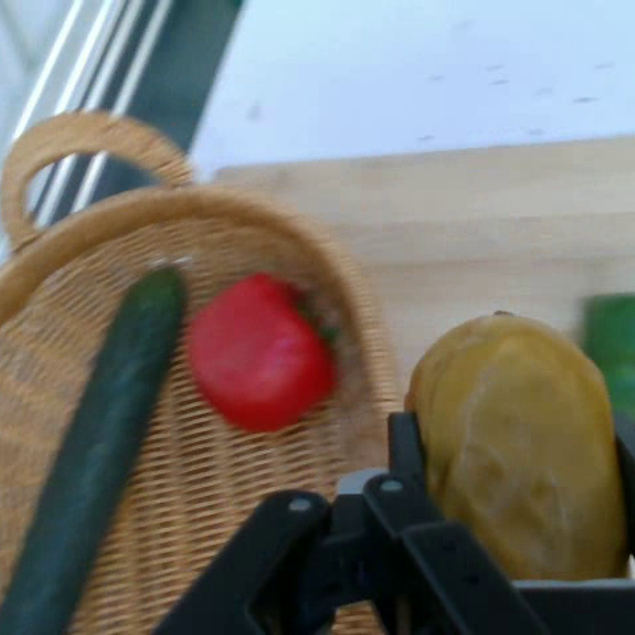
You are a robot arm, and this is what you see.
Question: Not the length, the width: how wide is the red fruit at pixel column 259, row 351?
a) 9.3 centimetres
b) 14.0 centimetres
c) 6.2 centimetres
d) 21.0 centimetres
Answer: c)

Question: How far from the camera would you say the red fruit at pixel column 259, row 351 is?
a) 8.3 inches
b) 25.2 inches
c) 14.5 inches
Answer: c)

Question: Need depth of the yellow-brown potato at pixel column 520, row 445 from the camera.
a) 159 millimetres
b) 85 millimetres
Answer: a)

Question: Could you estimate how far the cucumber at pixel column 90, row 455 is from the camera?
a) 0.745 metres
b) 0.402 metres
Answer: b)

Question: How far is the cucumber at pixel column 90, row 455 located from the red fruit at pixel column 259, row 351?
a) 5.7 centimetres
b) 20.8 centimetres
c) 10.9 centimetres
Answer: c)

